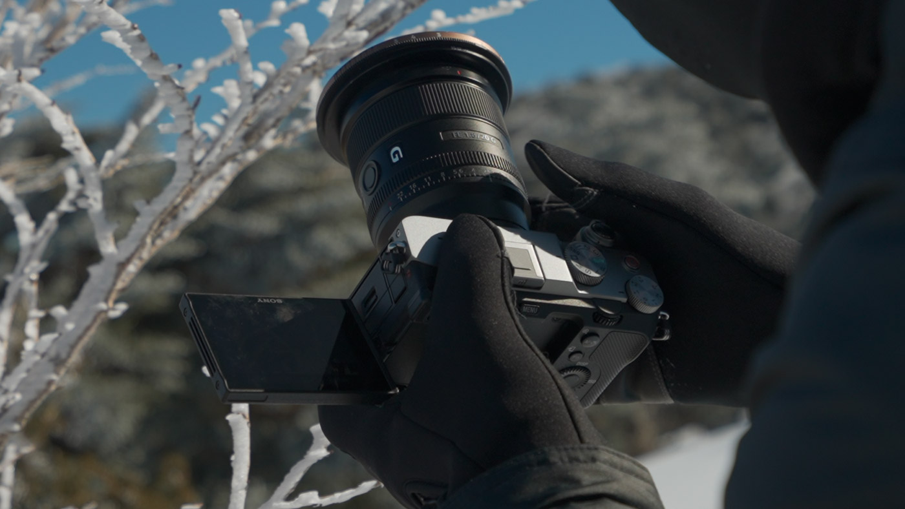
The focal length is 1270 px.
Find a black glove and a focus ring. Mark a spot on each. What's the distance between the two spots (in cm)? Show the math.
Black glove: at (688, 271), depth ≈ 63.3 cm
Focus ring: at (417, 110), depth ≈ 63.0 cm
Offset in the image plane ≈ 15.7 cm
Depth offset = 63.3 - 63.0 = 0.3 cm
Total distance = √(offset in the image plane² + depth offset²) = √(15.7² + 0.3²) = 15.7 cm
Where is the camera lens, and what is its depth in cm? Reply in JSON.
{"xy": [425, 131], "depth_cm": 62.6}
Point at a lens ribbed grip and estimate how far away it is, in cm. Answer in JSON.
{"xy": [438, 166], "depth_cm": 61.6}
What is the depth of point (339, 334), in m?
0.590
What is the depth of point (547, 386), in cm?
52.4
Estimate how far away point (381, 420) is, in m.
0.570
